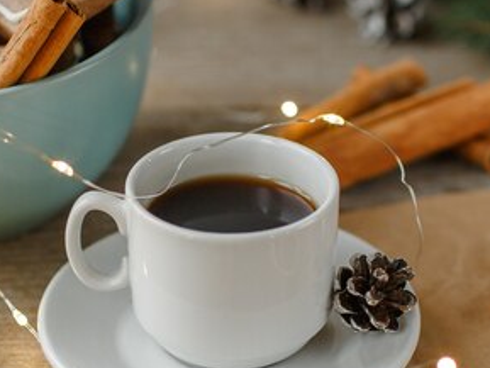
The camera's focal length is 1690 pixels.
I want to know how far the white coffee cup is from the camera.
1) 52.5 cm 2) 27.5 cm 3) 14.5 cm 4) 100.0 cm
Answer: 1
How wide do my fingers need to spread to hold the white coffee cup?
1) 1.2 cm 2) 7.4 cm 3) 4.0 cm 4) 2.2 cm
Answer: 2
